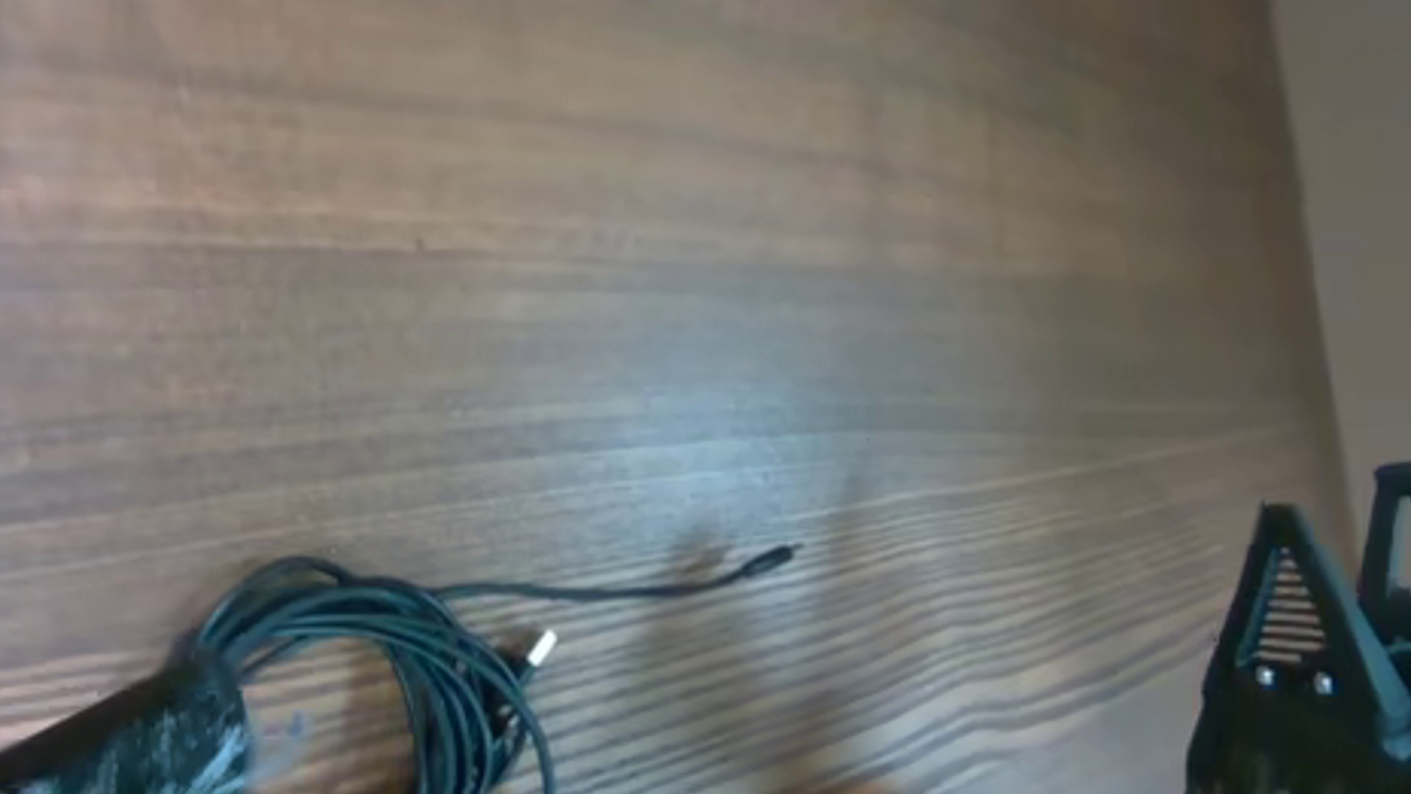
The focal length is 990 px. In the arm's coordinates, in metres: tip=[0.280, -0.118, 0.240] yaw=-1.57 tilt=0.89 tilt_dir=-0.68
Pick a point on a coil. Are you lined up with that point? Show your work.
Coil: pixel (381, 722)
Going straight down, the gripper lands at: (201, 599)
Error right in the image ≈ 0.058 m
Error up in the image ≈ -0.041 m
Image right, in the arm's axes = (cos(yaw), sin(yaw)) = (cos(-1.57), sin(-1.57)) = (0.001, -1.000)
Image up, in the arm's axes = (-sin(yaw), cos(yaw)) = (1.000, 0.001)
Move = error right · image right + error up · image up = 0.058 · (0.001, -1.000) + (-0.041) · (1.000, 0.001) = (-0.041, -0.058) m
Target = tip + move = (0.280, -0.118) + (-0.041, -0.058) = (0.239, -0.176) m
Distance to move = √((-0.041)² + (-0.058)²) = 0.071 m
Lined up (within 0.02 m)? 0.071 ≥ 0.02, so no
